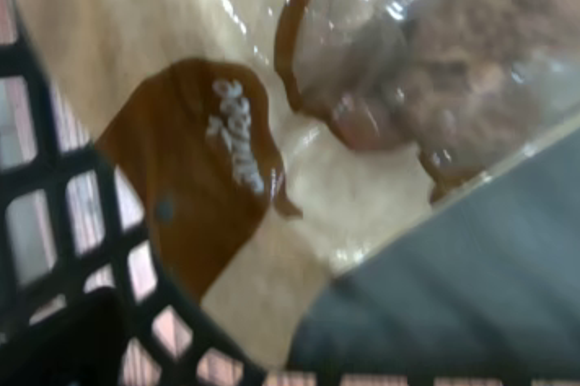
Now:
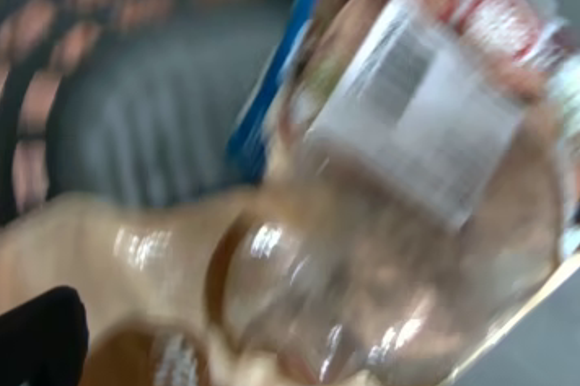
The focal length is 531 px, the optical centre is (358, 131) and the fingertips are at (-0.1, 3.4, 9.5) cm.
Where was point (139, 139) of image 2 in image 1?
out of view
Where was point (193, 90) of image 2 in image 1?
out of view
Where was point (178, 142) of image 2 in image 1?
out of view
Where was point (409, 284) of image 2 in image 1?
[478, 65]
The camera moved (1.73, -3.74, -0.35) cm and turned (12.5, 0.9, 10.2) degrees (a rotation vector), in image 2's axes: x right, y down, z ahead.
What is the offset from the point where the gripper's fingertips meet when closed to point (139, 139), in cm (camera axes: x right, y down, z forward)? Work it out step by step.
Same point in image 1: out of view, so can't triangulate
Depth by eye ≈ 23.3 cm
Right of the camera = (x − centre x) × depth / focal length = (139 − 358) × 23.3 / 531 = -9.6 cm
Down from the camera = (y − centre y) × depth / focal length = (139 − 131) × 23.3 / 531 = 0.4 cm
From the fingertips = (right, down, depth) − fingertips = (-9.6, 0.4, 23.3) − (-0.1, 3.4, 9.5) = (-9.5, -3.0, 13.8) cm
Between the fingers? no
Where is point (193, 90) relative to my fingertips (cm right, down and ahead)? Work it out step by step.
Same point in image 1: out of view, so can't triangulate
Depth by eye ≈ 22.9 cm
Right of the camera = (x − centre x) × depth / focal length = (193 − 358) × 22.9 / 531 = -7.1 cm
Down from the camera = (y − centre y) × depth / focal length = (90 − 131) × 22.9 / 531 = -1.8 cm
From the fingertips = (right, down, depth) − fingertips = (-7.1, -1.8, 22.9) − (-0.1, 3.4, 9.5) = (-7.0, -5.2, 13.4) cm
Between the fingers? no
